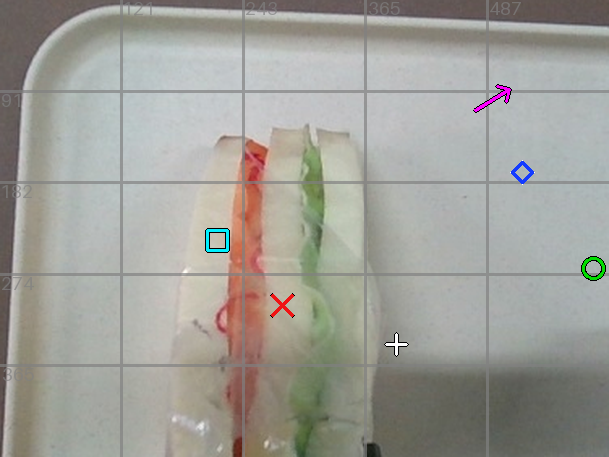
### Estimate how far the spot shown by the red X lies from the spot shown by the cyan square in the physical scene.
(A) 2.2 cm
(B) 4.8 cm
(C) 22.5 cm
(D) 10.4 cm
(A) 2.2 cm

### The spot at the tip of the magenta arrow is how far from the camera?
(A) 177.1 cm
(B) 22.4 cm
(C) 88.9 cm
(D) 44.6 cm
(B) 22.4 cm

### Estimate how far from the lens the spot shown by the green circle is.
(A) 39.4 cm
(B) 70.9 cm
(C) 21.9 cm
(C) 21.9 cm

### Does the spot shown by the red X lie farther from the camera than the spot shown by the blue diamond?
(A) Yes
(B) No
(B) No

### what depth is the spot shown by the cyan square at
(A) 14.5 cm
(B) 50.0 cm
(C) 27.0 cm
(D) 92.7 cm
(A) 14.5 cm

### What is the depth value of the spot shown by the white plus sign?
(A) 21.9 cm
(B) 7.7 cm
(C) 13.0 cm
(A) 21.9 cm

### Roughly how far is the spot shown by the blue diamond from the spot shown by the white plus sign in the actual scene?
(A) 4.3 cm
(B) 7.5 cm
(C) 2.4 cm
(B) 7.5 cm

